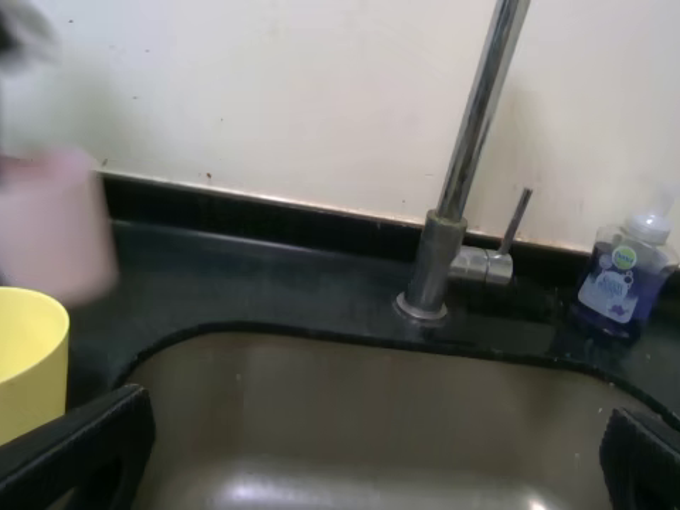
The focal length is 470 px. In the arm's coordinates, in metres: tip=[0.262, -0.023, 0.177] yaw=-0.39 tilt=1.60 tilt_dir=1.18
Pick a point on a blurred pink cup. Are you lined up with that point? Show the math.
Blurred pink cup: at (48, 225)
Where the gripper would land if it went straight down: below the image
Offset right in the image ≈ -0.194 m
Offset up in the image ≈ 0.180 m
Image right, in the arm's axes = (cos(yaw), sin(yaw)) = (cos(-0.39), sin(-0.39)) = (0.925, -0.380)
Image up, in the arm's axes = (-sin(yaw), cos(yaw)) = (0.380, 0.925)
Move = offset right * image right + offset up * image up = -0.194 * (0.925, -0.380) + 0.180 * (0.380, 0.925) = (-0.111, 0.240) m
New position = tip + move = (0.262, -0.023) + (-0.111, 0.240) = (0.151, 0.217) m
Length of the move = sqrt((-0.111)^2 + 0.240^2) = 0.264 m
Lined up (within 0.02 m)? 0.264 >= 0.02, so no
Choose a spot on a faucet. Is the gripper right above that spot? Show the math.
Faucet: at (472, 169)
Where the gripper would land if it went straight down: below the image
Offset right in the image ≈ 0.074 m
Offset up in the image ≈ 0.289 m
Image right, in the arm's axes = (cos(yaw), sin(yaw)) = (cos(-0.39), sin(-0.39)) = (0.925, -0.380)
Image up, in the arm's axes = (-sin(yaw), cos(yaw)) = (0.380, 0.925)
Move = offset right * image right + offset up * image up = 0.074 * (0.925, -0.380) + 0.289 * (0.380, 0.925) = (0.178, 0.239) m
New position = tip + move = (0.262, -0.023) + (0.178, 0.239) = (0.440, 0.216) m
Length of the move = sqrt(0.178^2 + 0.239^2) = 0.298 m
Lined up (within 0.02 m)? 0.298 >= 0.02, so no
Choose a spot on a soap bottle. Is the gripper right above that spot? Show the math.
Soap bottle: at (624, 276)
Where the gripper would land if it went straight down: below the image
Offset right in the image ≈ 0.245 m
Offset up in the image ≈ 0.308 m
Image right, in the arm's axes = (cos(yaw), sin(yaw)) = (cos(-0.39), sin(-0.39)) = (0.925, -0.380)
Image up, in the arm's axes = (-sin(yaw), cos(yaw)) = (0.380, 0.925)
Move = offset right * image right + offset up * image up = 0.245 * (0.925, -0.380) + 0.308 * (0.380, 0.925) = (0.344, 0.192) m
New position = tip + move = (0.262, -0.023) + (0.344, 0.192) = (0.606, 0.169) m
Length of the move = sqrt(0.344^2 + 0.192^2) = 0.394 m
Lined up (within 0.02 m)? 0.394 >= 0.02, so no
